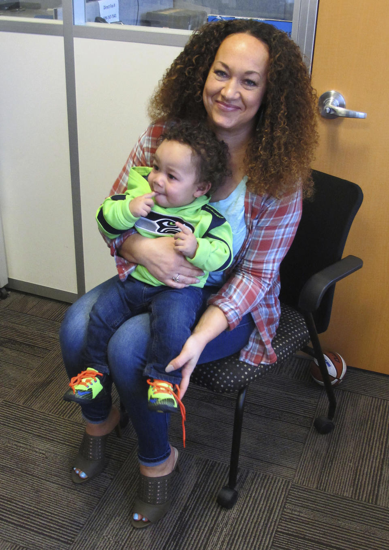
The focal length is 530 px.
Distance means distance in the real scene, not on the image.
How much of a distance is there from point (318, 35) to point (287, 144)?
0.56 meters

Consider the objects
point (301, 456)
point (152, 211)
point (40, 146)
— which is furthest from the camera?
point (40, 146)

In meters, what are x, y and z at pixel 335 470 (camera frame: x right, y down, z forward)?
(0.45, 0.63, 1.70)

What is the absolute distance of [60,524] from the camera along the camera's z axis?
1.50 meters

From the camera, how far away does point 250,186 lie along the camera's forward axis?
1416 mm

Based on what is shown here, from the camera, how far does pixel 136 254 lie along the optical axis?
4.63ft

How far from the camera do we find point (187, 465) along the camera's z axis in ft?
5.61

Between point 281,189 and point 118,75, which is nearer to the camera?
point 281,189

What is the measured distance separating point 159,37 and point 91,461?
1452 millimetres

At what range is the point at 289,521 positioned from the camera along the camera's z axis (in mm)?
1530

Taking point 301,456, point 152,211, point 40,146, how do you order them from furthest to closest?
point 40,146
point 301,456
point 152,211

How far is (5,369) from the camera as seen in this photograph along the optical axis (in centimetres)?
209

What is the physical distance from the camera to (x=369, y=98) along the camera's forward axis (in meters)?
1.73

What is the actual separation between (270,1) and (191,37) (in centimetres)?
48

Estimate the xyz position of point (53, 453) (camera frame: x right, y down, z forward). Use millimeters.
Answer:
(-460, 579, 1724)

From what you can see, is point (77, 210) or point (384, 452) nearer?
point (384, 452)

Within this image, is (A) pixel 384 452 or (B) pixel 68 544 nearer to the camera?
(B) pixel 68 544

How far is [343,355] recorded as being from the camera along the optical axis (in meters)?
2.16

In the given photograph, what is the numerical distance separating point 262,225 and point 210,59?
0.48 metres

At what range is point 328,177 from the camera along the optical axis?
1612mm

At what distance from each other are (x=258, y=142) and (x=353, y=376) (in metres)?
1.15

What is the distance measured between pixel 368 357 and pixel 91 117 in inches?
57.5

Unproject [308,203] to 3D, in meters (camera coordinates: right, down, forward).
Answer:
(0.35, -0.22, 1.64)
